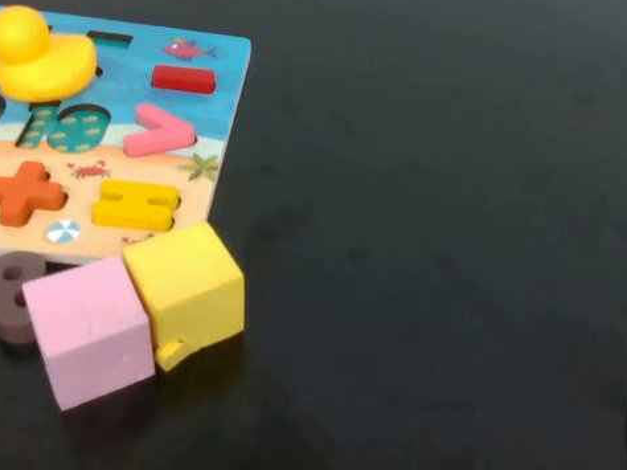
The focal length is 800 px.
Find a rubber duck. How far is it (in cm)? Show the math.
Location: (36, 53)
Endpoints: (14, 100), (49, 32)
Size in the image = sqrt((49 - 14)^2 + (100 - 32)^2) = 76 px
Physical size ≈ 3.7 cm
Depth = focal length * physical size / size in the image = 800 * 3.7 / 76 = 38.9 cm
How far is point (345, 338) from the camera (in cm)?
32.8
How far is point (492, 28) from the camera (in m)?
0.512
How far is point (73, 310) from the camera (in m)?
0.281
